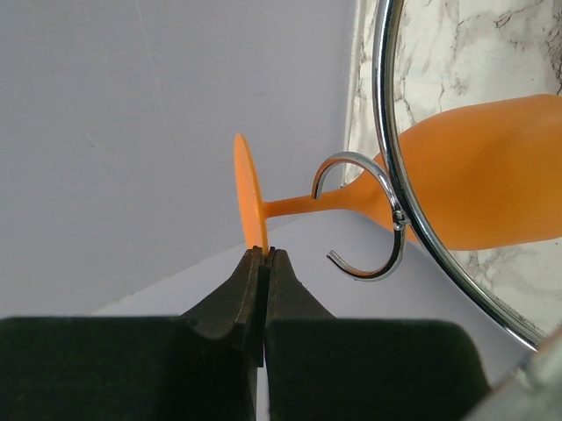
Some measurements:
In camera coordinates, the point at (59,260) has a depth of 371 mm.
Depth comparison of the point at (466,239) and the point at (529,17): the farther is the point at (529,17).
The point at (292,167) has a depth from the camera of 494 mm.
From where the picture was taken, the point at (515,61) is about 274 mm away.
